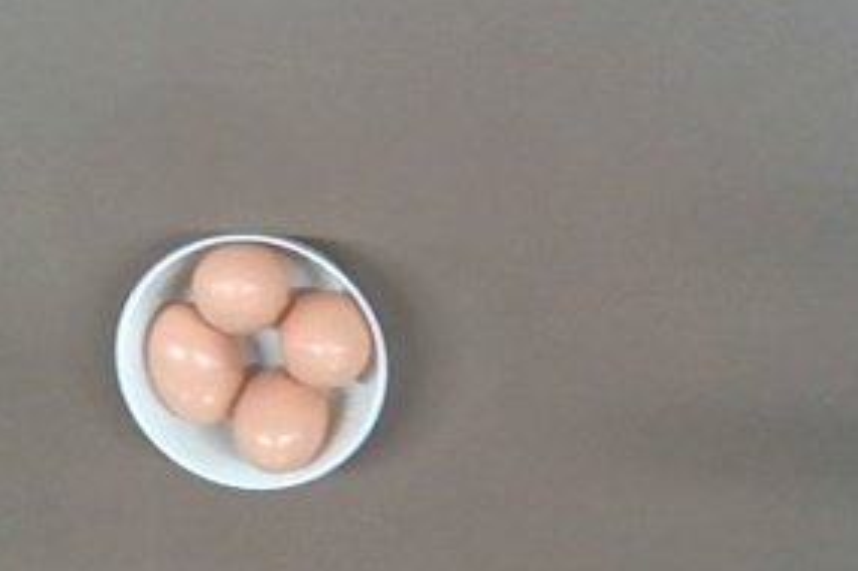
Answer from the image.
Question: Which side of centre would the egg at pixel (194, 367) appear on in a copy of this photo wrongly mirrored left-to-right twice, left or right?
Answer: left

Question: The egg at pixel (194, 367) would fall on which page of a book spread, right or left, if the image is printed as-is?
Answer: left

